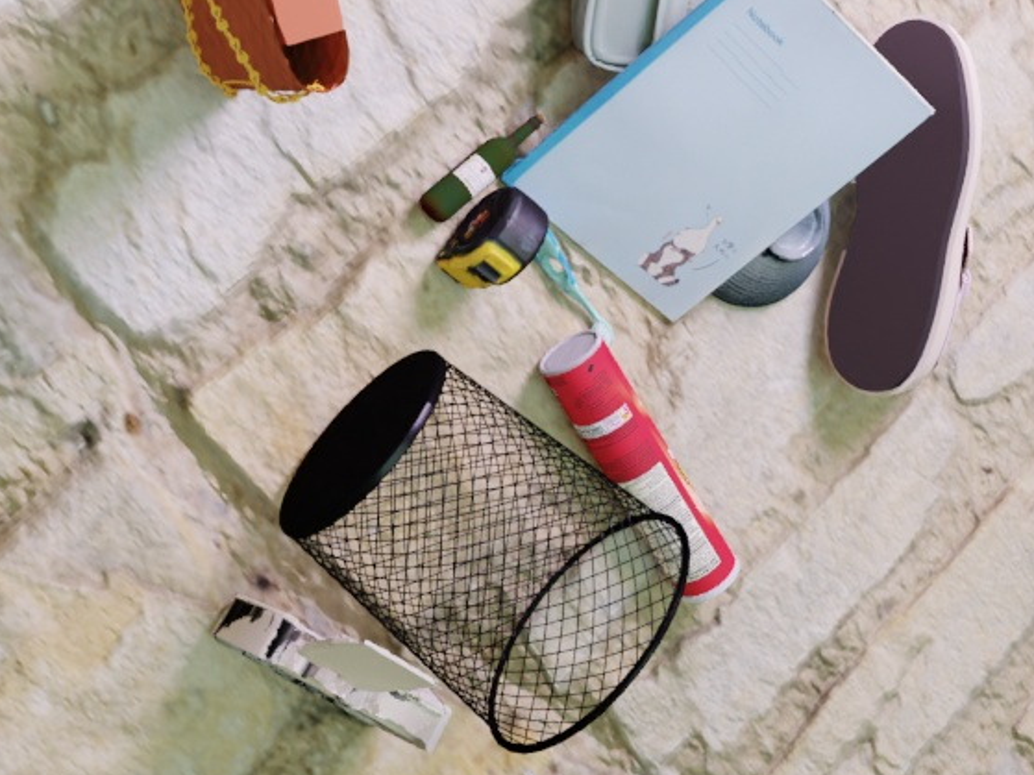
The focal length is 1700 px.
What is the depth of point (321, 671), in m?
1.034
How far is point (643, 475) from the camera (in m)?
1.202
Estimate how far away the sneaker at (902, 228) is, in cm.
133.2
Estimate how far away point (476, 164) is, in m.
1.155
